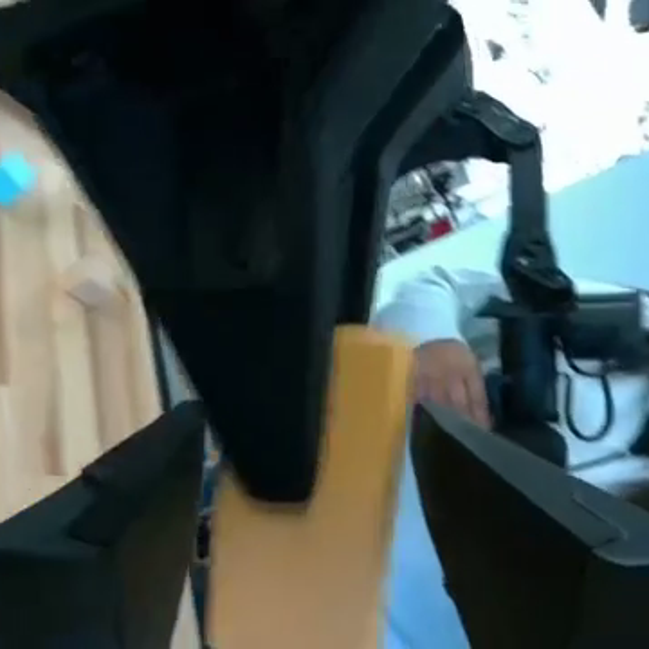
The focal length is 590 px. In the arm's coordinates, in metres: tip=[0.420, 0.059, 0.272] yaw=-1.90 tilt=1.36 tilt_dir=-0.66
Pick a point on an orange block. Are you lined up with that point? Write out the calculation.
Orange block: pixel (319, 489)
Where the gripper would land if lowered vertically: left of the image
Gap right in the image ≈ -0.001 m
Gap up in the image ≈ -0.013 m
Image right, in the arm's axes = (cos(yaw), sin(yaw)) = (cos(-1.90), sin(-1.90)) = (-0.323, -0.946)
Image up, in the arm's axes = (-sin(yaw), cos(yaw)) = (0.946, -0.323)
Move = gap right · image right + gap up · image up = -0.001 · (-0.323, -0.946) + (-0.013) · (0.946, -0.323) = (-0.012, 0.005) m
Goal = tip + move = (0.420, 0.059) + (-0.012, 0.005) = (0.408, 0.064) m
Length of the move = √((-0.012)² + 0.005²) = 0.013 m
Lined up (within 0.02 m)? 0.013 < 0.02, so yes
